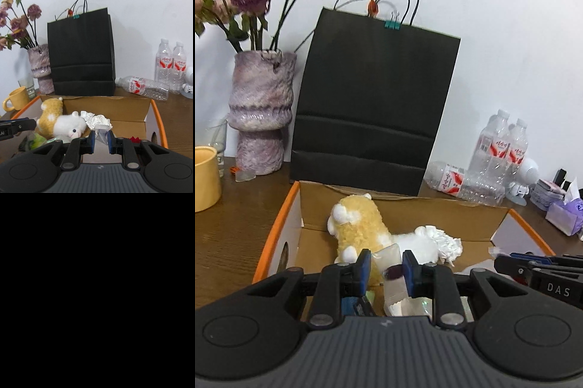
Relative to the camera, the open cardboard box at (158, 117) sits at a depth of 0.173 meters.
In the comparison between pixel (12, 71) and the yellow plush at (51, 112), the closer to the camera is the yellow plush at (51, 112).
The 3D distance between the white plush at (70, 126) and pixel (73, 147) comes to 0.157 meters.
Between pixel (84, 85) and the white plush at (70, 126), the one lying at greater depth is pixel (84, 85).
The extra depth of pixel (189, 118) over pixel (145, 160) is 0.186 meters.
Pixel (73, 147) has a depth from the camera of 0.076 meters.
